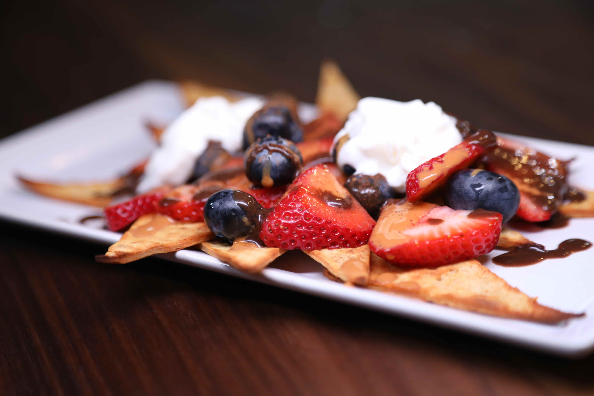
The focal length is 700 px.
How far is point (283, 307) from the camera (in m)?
0.16
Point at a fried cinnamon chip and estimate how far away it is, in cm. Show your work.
Location: (461, 290)
Endpoints: (370, 269), (582, 315)
Size in the image = sqrt((582 - 370)^2 + (315 - 269)^2) = 217 px
Actual size ≈ 4.6 cm
Distance from the camera = focal length * actual size / size in the image = 700 * 4.6 / 217 = 14.8 cm
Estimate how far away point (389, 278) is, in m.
0.15
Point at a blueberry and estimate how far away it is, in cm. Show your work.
Location: (482, 192)
Endpoints: (445, 185), (519, 199)
Size in the image = sqrt((519 - 445)^2 + (199 - 185)^2) = 75 px
Actual size ≈ 1.8 cm
Distance from the camera = focal length * actual size / size in the image = 700 * 1.8 / 75 = 16.8 cm
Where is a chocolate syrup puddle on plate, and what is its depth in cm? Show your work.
Location: (540, 253)
Endpoints: (493, 262), (591, 244)
Size in the image = sqrt((591 - 493)^2 + (262 - 244)^2) = 100 px
Actual size ≈ 2.3 cm
Distance from the camera = focal length * actual size / size in the image = 700 * 2.3 / 100 = 16.1 cm
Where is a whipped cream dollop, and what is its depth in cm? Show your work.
Location: (394, 138)
Endpoints: (335, 143), (456, 128)
Size in the image = sqrt((456 - 335)^2 + (143 - 128)^2) = 122 px
Actual size ≈ 3.1 cm
Distance from the camera = focal length * actual size / size in the image = 700 * 3.1 / 122 = 17.8 cm
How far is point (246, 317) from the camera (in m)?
0.16
